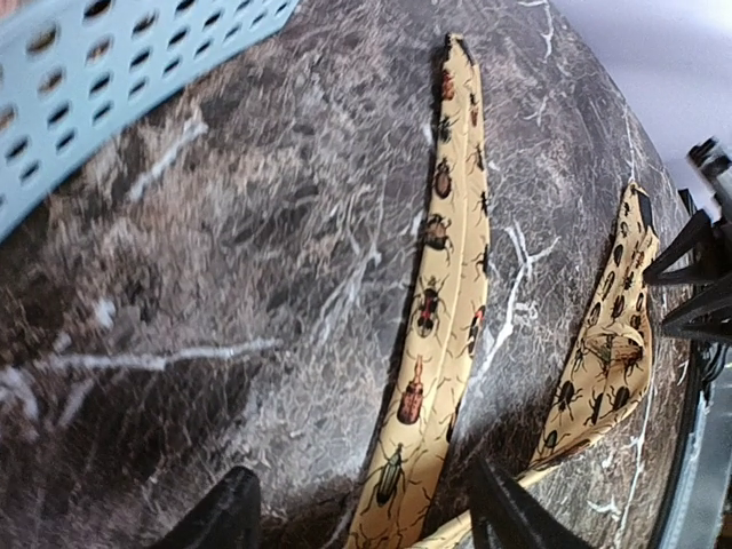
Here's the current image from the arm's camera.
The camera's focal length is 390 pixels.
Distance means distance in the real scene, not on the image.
Going straight from point <467, 160> to point <166, 395> covers 18 cm.
Going straight from point <411, 169> to point <402, 355> covers 9 cm.
Going straight from point <181, 45> to point <56, 414> covers 13 cm.
The picture puts point <402, 355> at a depth of 16 cm.
